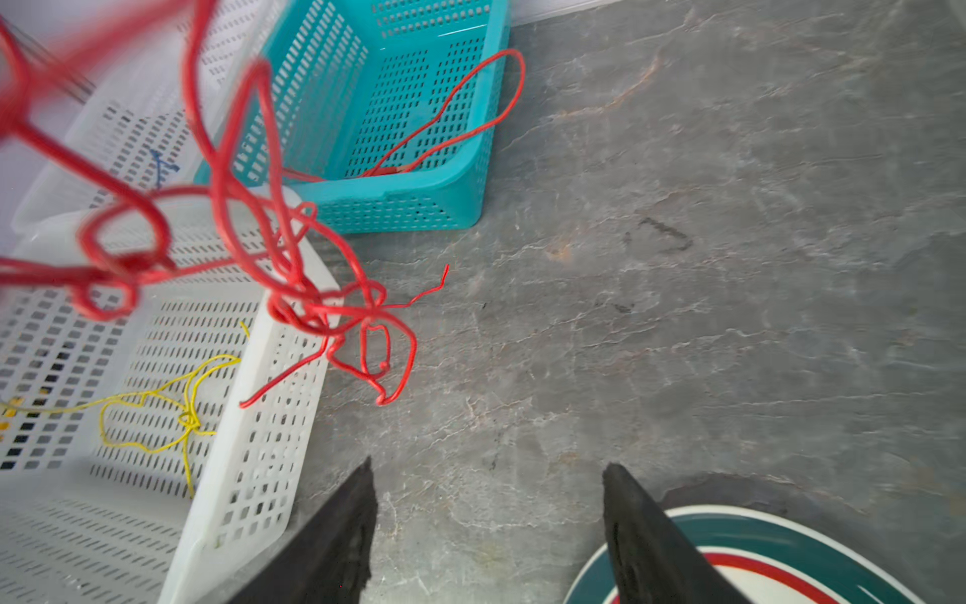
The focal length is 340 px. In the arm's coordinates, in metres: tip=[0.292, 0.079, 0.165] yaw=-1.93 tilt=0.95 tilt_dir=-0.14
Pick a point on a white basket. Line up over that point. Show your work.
White basket: at (108, 535)
Where the gripper would land: (550, 473)
Gap right in the picture ≈ -0.331 m
Gap up in the picture ≈ -0.039 m
Picture right, in the arm's axes = (cos(yaw), sin(yaw)) = (cos(-1.93), sin(-1.93)) = (-0.352, -0.936)
Picture up, in the arm's axes = (-sin(yaw), cos(yaw)) = (0.936, -0.352)
Move = gap right · picture right + gap up · picture up = -0.331 · (-0.352, -0.936) + (-0.039) · (0.936, -0.352) = (0.080, 0.324) m
New position = tip + move = (0.292, 0.079) + (0.080, 0.324) = (0.372, 0.403) m
Length of the move = √(0.080² + 0.324²) = 0.334 m
Lined up before the move (within 0.02 m)? 0.334 ≥ 0.02, so no
